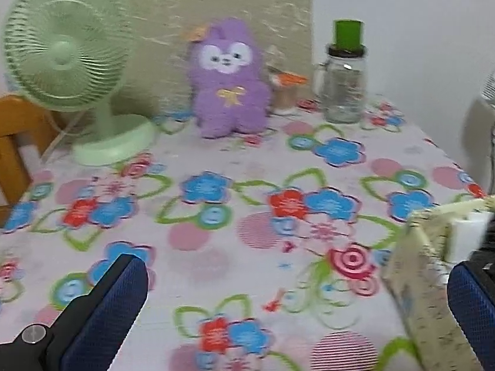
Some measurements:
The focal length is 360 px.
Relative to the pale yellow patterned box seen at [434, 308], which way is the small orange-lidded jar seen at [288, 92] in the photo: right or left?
Left

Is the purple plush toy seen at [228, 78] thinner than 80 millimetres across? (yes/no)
No

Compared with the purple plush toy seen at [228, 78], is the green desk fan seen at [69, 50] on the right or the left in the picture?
Left

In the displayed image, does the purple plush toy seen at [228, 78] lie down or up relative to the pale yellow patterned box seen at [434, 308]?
Up

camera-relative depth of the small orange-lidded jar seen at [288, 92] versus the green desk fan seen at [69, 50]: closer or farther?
Farther

